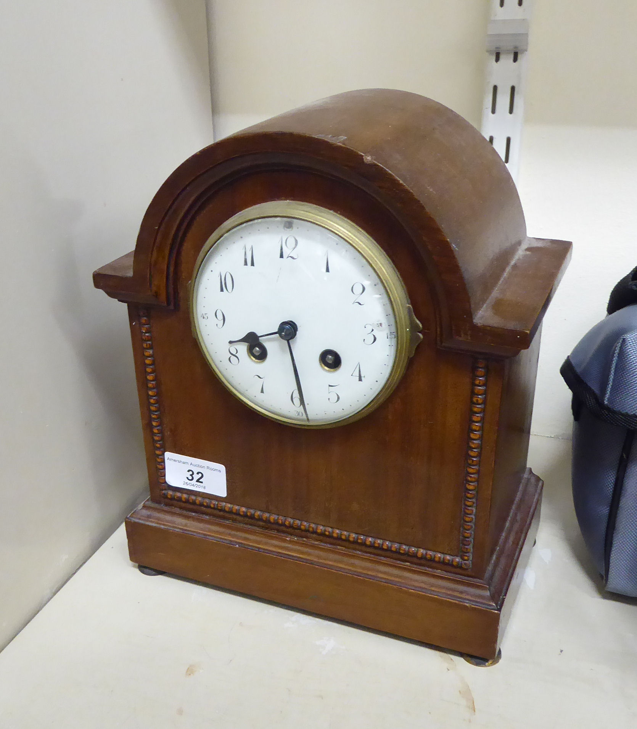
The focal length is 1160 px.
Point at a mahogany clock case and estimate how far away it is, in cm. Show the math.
Location: (391, 466)
Edge pixels: (352, 94), (361, 623)
Size in the image = √((361 - 352)² + (623 - 94)²) = 529 px
Actual size ≈ 27.8 cm
Depth = focal length · actual size / size in the image = 1160 · 27.8 / 529 = 61.0 cm
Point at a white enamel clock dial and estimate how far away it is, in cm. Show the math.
Location: (300, 315)
Edge pixels: (226, 225), (375, 404)
Size in the image = √((375 - 226)² + (404 - 225)²) = 233 px
Actual size ≈ 11.7 cm
Depth = focal length · actual size / size in the image = 1160 · 11.7 / 233 = 58.2 cm
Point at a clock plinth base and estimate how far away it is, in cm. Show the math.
Location: (345, 574)
Edge pixels: (129, 545), (514, 595)
Size in the image = √((514 - 129)² + (595 - 545)²) = 388 px
Actual size ≈ 21.4 cm
Depth = focal length · actual size / size in the image = 1160 · 21.4 / 388 = 64.0 cm
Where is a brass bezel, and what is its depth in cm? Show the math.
Location: (368, 254)
Edge pixels: (241, 211), (401, 377)
Size in the image = √((401 - 241)² + (377 - 211)²) = 231 px
Actual size ≈ 11.2 cm
Depth = focal length · actual size / size in the image = 1160 · 11.2 / 231 = 56.2 cm
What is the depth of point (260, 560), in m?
0.65
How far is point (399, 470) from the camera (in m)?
0.60
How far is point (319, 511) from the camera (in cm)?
63.5
